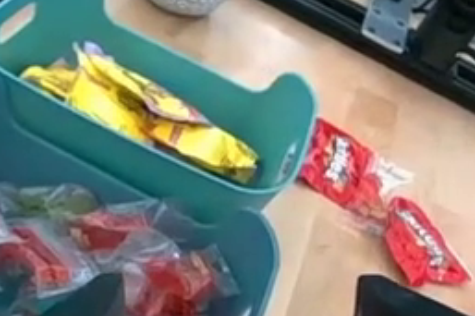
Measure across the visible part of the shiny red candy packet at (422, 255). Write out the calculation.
True size ≈ 6.9 cm
Endpoints: (388, 208), (442, 283)
Size in the image = √((442 − 388)² + (283 − 208)²) = 92 px
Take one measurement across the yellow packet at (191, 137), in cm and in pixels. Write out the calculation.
True size ≈ 7.6 cm
Endpoints: (156, 120), (255, 170)
Size in the image = √((255 − 156)² + (170 − 120)²) = 111 px
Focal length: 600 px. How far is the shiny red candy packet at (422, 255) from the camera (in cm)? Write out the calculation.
Distance = focal length × true size / size in the image = 600 × 6.9 / 92 = 45.0 cm
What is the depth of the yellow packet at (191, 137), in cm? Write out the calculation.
Distance = focal length × true size / size in the image = 600 × 7.6 / 111 = 41.1 cm
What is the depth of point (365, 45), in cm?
65.3
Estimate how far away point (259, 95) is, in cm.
44.0
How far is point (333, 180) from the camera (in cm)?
47.9
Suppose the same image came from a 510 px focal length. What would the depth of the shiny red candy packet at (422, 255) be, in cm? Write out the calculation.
Distance = focal length × true size / size in the image = 510 × 6.9 / 92 = 38.2 cm
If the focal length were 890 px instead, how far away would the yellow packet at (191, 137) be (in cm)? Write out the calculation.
Distance = focal length × true size / size in the image = 890 × 7.6 / 111 = 60.9 cm
